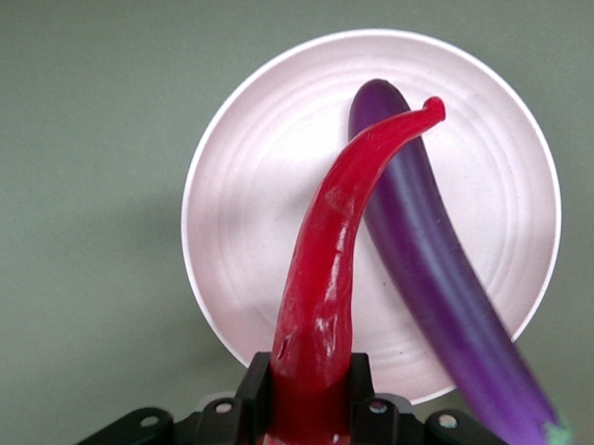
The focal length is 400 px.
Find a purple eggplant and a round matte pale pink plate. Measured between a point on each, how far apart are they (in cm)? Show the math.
Purple eggplant: pixel (407, 219), depth ≈ 17.6 cm
Round matte pale pink plate: pixel (275, 136), depth ≈ 21.1 cm
Difference in the image plane ≈ 7.6 cm
Depth difference = 21.1 - 17.6 = 3.5 cm
Total distance = √(difference in the image plane² + depth difference²) = √(7.6² + 3.5²) = 8.4 cm
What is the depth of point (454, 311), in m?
0.179
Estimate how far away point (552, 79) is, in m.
0.228
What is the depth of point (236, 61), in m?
0.212
